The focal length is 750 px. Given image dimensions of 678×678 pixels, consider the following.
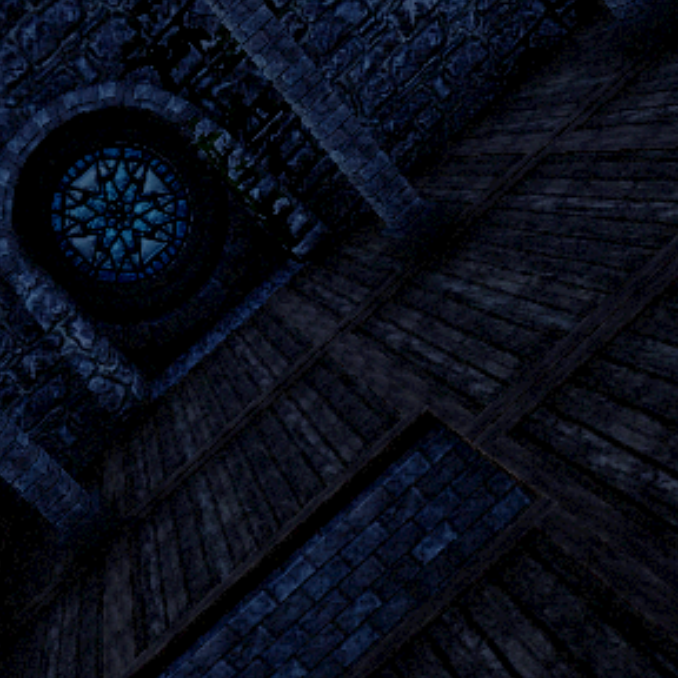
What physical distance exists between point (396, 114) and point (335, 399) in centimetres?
517

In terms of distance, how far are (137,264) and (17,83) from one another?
10.3 feet

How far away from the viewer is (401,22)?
1018 centimetres

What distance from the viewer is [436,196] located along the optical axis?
30.2ft

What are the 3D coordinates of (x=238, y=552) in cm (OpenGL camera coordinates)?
(-81, -163, -591)

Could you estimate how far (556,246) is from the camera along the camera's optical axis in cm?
641

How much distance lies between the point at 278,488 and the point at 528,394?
7.34ft

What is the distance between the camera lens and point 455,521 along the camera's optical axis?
590 centimetres

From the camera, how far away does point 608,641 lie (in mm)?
3500

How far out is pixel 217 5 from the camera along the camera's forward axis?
6.87m

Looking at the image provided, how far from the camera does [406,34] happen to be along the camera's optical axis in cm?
1024

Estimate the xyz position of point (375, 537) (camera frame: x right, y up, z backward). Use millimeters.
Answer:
(216, -1424, -5738)

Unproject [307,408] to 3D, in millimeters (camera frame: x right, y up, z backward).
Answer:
(-339, -620, -7084)

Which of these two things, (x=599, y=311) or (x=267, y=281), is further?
(x=267, y=281)

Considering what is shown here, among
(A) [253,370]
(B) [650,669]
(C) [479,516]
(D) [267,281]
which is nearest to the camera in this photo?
(B) [650,669]

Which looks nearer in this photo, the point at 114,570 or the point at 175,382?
the point at 114,570

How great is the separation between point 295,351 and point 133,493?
7.87ft

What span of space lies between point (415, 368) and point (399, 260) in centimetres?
234

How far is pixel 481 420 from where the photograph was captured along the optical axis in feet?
17.0

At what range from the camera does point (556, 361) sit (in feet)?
16.9

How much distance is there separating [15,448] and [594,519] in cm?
545

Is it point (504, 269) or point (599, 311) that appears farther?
point (504, 269)

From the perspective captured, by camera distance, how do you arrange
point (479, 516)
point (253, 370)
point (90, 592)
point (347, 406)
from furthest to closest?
point (253, 370) → point (90, 592) → point (347, 406) → point (479, 516)
